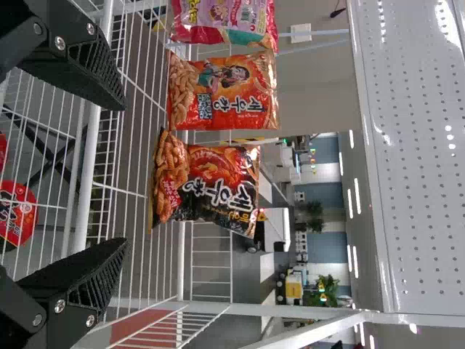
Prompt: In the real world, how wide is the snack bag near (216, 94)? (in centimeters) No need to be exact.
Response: 20

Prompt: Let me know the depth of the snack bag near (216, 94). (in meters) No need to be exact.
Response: 0.53

